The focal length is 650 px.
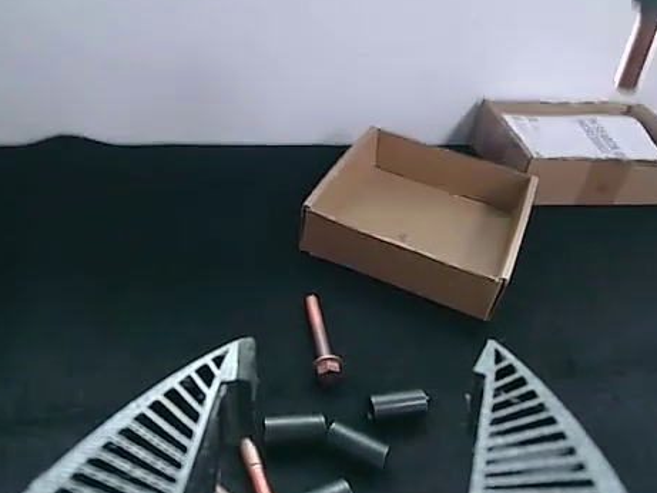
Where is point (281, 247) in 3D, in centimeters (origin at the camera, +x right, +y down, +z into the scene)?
(-3.8, 0.1, 51.7)

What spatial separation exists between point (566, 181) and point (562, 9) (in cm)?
15.7

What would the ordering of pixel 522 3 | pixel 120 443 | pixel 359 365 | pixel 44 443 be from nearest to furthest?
pixel 120 443, pixel 44 443, pixel 359 365, pixel 522 3

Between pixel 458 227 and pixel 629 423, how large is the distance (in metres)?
0.209

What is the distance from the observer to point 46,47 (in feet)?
1.665

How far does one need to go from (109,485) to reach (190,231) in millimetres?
434

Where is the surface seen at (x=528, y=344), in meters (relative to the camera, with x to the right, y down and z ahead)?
(0.147, 0.072, 0.485)

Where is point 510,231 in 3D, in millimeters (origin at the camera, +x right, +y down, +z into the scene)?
(158, -13, 568)

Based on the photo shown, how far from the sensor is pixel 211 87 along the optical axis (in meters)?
0.565

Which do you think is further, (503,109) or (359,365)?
(503,109)

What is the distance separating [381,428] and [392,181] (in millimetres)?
275

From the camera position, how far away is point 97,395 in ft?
1.233

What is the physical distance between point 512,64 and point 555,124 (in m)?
0.094

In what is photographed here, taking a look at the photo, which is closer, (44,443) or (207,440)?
(207,440)

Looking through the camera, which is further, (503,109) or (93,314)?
(503,109)

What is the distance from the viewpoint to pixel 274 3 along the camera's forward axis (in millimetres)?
529

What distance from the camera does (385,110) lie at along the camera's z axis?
0.624 meters

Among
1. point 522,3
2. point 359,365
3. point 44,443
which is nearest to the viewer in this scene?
point 44,443

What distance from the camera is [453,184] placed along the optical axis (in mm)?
621

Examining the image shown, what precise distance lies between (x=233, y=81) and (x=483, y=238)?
0.848 feet

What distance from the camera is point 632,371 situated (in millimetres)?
485

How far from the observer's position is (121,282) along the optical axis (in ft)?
1.473

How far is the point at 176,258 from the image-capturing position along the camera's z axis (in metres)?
0.481
